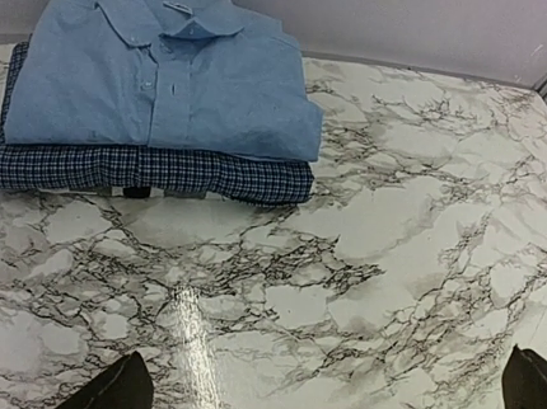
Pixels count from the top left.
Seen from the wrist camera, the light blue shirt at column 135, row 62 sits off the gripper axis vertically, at 0.023 metres up.
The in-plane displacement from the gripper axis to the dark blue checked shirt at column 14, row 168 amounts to 0.246 metres left and 0.034 metres down.
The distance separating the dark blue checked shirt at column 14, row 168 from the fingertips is 0.312 metres.
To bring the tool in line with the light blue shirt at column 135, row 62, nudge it left.
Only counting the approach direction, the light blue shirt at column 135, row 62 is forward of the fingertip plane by 0.280 metres.
